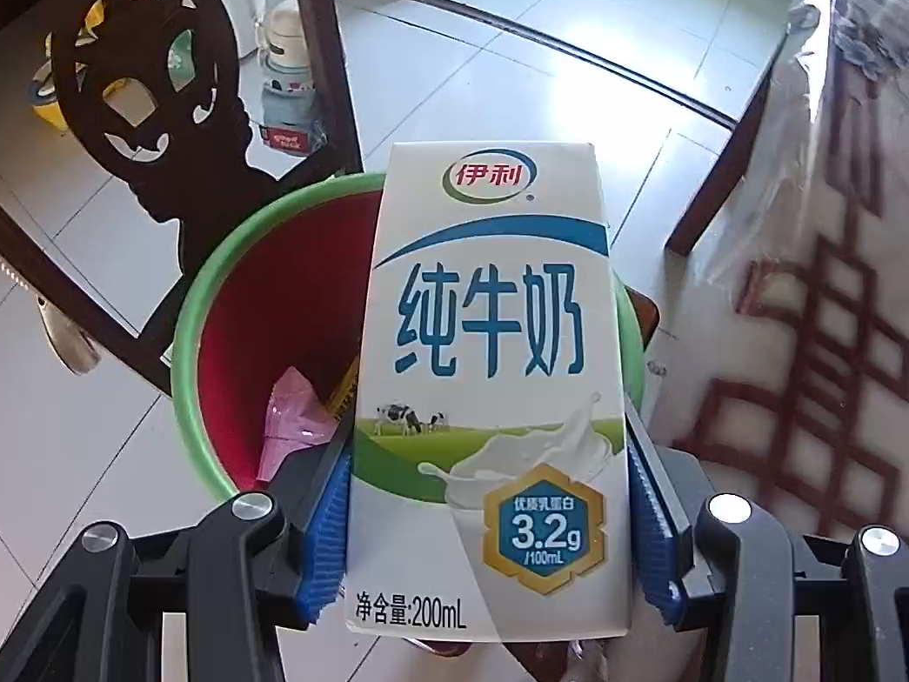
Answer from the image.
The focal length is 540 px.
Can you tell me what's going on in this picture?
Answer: A black gripper with blue pads is holding a white carton of Yili pure milk above a green-rimmed bin with a red inside, on a tiled floor beside some dark furniture.
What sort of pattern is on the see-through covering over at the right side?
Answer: Dark red interlocking rectangles
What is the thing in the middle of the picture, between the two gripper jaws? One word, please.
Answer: Carton
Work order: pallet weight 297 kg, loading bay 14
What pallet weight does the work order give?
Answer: 297 kg
Okay, the green-rimmed red plastic bin at [231, 297] versus the white milk carton at [492, 393]: which one's closer to the camera?
Answer: The white milk carton is closer to the camera.
